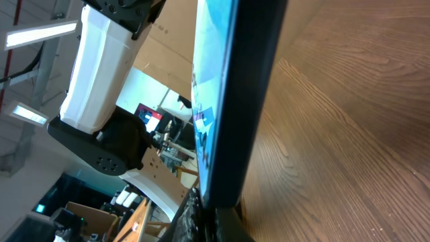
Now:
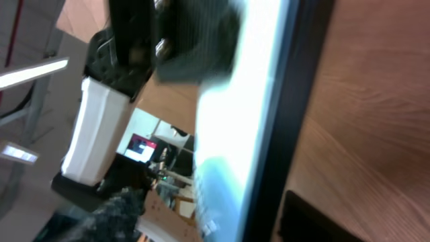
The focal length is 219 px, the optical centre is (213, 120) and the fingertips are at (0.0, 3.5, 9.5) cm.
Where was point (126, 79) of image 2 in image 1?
[128, 7]
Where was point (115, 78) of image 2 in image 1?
[117, 6]
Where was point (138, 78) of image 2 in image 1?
[141, 7]
